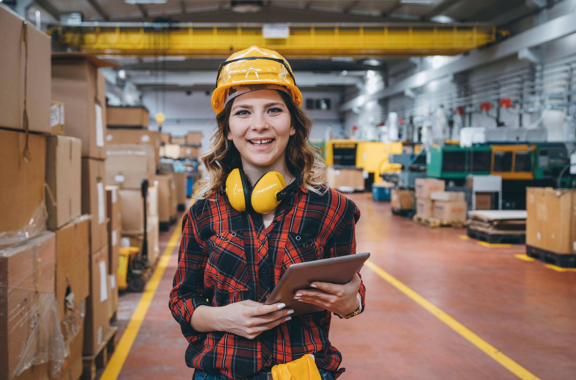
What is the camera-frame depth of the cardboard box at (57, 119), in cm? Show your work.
Edges: (57, 101), (57, 134)
Physical size across the line of sight ~ 18.7 cm
Size in pixels = 134 - 101 = 33 px
Focal length ~ 440 px
Depth = focal length * physical size / size in pixels = 440 * 18.7 / 33 = 249.3 cm
